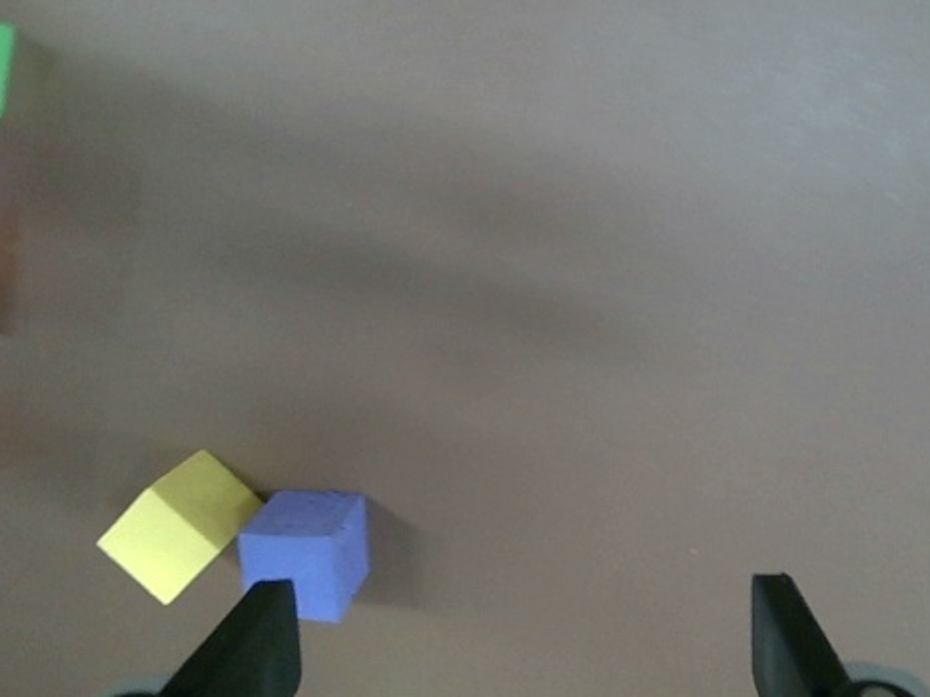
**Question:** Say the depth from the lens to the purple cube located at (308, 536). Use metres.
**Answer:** Roughly 0.477 m.

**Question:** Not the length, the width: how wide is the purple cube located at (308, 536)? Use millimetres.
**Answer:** Looks like 82 mm.

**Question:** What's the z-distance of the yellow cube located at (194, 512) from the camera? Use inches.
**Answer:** 19.0 in.

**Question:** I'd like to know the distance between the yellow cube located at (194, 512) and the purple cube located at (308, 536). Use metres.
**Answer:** They're about 0.076 m apart.

